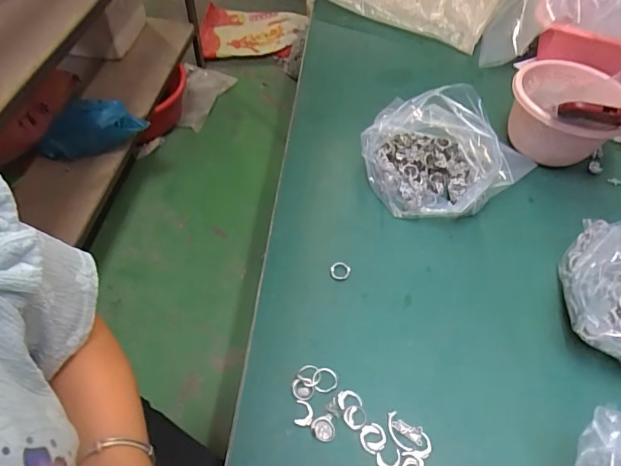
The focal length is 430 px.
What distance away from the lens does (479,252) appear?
51.2 cm

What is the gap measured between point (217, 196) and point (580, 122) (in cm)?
110.0

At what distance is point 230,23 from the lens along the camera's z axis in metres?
2.005

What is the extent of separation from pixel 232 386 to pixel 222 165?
2.540 feet

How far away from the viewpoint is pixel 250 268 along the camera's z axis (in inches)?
50.29

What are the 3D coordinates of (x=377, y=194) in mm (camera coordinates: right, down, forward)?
(83, -48, 540)

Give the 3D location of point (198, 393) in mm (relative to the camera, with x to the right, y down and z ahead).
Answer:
(-277, 397, 1064)

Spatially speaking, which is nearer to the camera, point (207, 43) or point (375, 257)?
point (375, 257)

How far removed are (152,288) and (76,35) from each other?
0.762 meters

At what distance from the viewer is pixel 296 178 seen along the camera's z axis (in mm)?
556

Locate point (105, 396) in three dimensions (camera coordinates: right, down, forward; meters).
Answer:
(-0.159, 0.126, 0.333)

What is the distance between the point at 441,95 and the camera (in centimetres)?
49.5

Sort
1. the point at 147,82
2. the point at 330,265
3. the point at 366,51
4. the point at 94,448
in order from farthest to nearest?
1. the point at 147,82
2. the point at 366,51
3. the point at 330,265
4. the point at 94,448

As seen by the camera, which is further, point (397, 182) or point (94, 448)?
point (397, 182)

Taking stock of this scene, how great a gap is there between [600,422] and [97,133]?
1.247 metres

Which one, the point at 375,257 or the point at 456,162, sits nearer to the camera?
the point at 375,257

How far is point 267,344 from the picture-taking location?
1.356ft

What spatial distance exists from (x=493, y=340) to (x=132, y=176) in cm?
131.0

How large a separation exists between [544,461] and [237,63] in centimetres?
179.3

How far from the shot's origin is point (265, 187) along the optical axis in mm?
1403

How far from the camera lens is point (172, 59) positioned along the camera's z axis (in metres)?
1.552

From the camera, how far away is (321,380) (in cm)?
39.9

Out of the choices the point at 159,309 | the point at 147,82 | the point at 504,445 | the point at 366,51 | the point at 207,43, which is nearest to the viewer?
the point at 504,445
